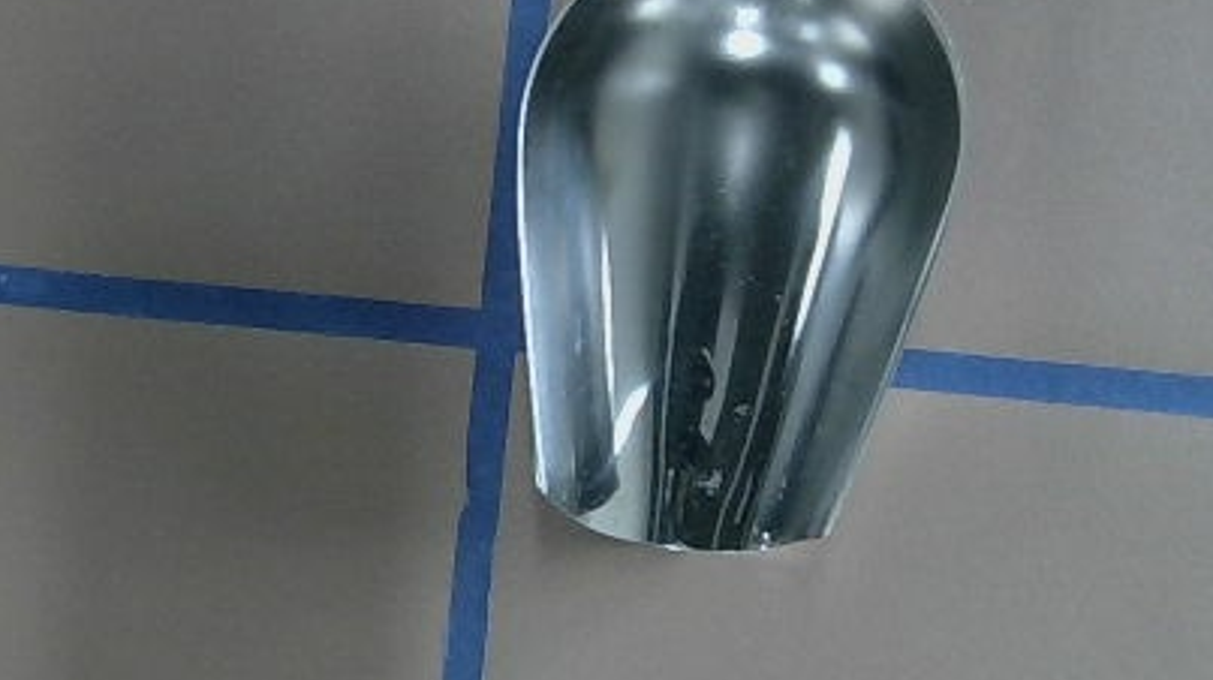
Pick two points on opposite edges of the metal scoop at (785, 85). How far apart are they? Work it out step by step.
True span ≈ 9.2 cm
Endpoints: (528, 85), (955, 85)
Apparent span = 955 − 528 = 427 px
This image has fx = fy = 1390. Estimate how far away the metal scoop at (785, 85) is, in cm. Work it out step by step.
Distance from the camera = focal length × true span / apparent span = 1390 × 9.2 / 427 = 29.9 cm
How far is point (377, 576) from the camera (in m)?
0.35
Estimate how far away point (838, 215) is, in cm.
31.3
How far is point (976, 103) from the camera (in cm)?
34.3
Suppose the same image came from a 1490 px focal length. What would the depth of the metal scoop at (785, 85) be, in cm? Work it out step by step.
Distance from the camera = focal length × true span / apparent span = 1490 × 9.2 / 427 = 32.1 cm
